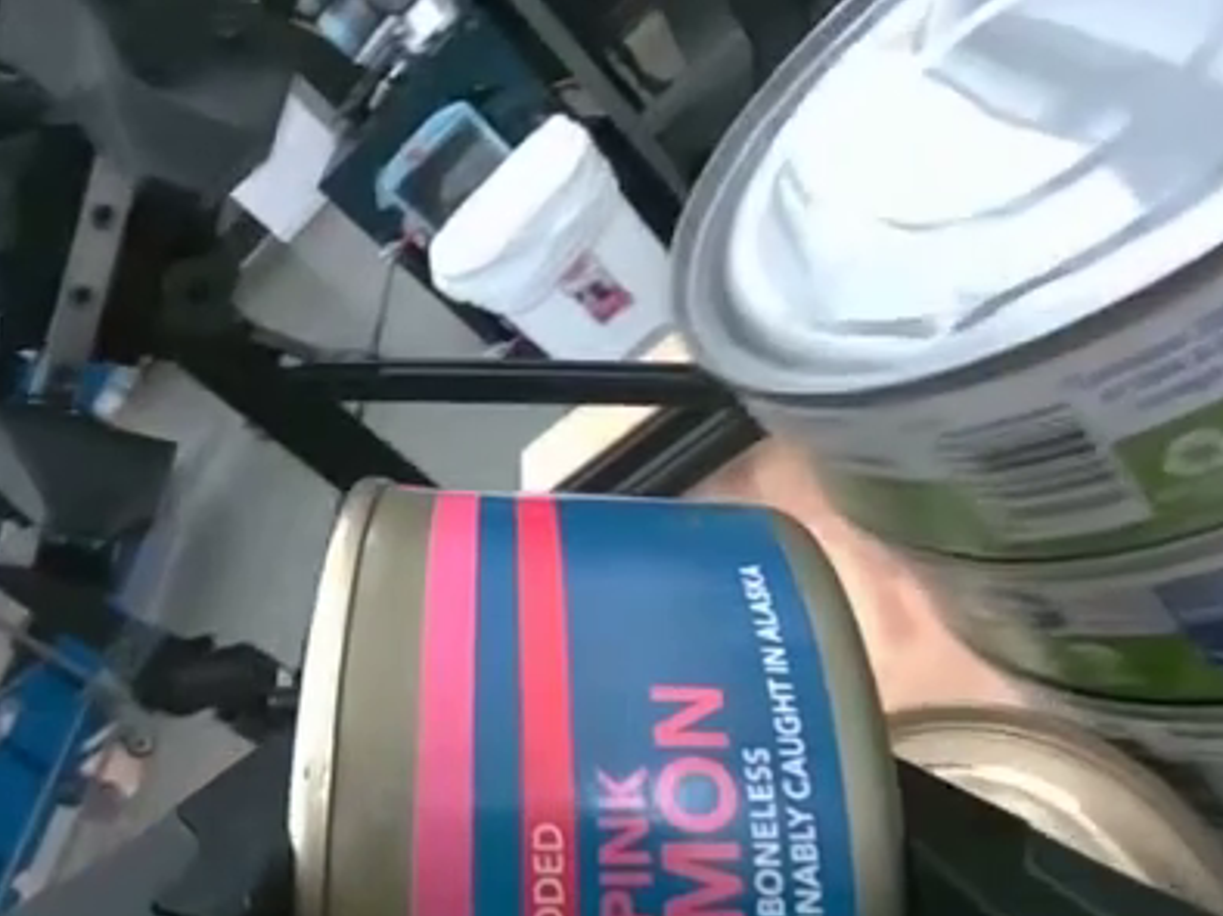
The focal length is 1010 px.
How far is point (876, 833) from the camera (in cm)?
7.3
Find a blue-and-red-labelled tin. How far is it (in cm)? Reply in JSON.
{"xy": [594, 827], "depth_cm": 7.1}
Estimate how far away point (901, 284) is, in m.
0.092
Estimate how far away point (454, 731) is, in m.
0.074
